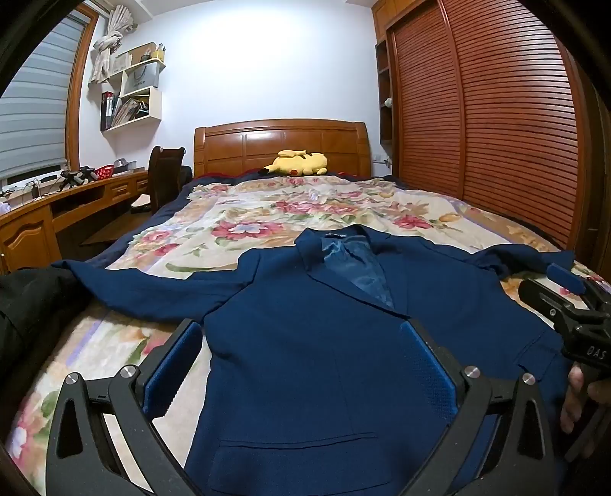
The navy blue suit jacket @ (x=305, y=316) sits 10.8 inches from the camera.
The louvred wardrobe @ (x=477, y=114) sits 30.0 inches from the camera.
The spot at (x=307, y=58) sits 59.9 inches from the camera.
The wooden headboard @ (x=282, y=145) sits 67.6 inches from the camera.
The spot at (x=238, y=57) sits 56.5 inches from the camera.
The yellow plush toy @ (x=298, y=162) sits 62.7 inches from the camera.
